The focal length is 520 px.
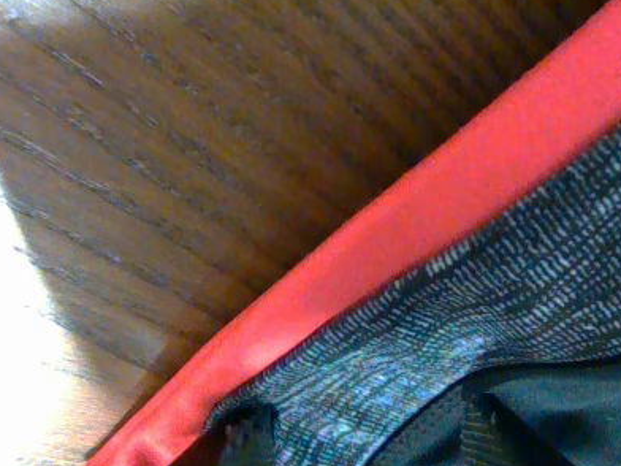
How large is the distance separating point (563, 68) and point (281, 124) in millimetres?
38

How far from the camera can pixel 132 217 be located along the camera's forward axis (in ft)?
0.236

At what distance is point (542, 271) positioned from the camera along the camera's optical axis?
78 millimetres

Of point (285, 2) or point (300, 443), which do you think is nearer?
point (285, 2)

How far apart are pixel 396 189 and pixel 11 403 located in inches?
2.72

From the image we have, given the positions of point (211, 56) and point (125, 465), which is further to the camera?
point (125, 465)

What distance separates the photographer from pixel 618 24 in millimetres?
60

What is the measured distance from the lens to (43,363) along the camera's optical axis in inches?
3.26

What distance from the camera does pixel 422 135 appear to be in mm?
74

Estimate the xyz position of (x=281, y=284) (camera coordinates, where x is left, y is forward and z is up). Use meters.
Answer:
(0.004, 0.078, -0.008)

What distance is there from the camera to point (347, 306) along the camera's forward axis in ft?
0.259

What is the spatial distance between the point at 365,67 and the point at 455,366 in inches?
2.23

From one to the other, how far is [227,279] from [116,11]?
0.040 m

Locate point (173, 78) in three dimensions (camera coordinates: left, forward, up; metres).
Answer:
(0.016, 0.063, 0.018)

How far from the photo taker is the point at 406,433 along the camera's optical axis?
103 millimetres

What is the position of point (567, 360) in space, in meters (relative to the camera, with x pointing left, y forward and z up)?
(-0.050, 0.095, -0.025)

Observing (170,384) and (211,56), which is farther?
(170,384)

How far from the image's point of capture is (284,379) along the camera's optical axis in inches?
3.37

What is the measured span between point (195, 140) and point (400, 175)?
30 millimetres

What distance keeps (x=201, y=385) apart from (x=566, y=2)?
7.9cm

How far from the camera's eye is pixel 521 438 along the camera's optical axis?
0.228 feet
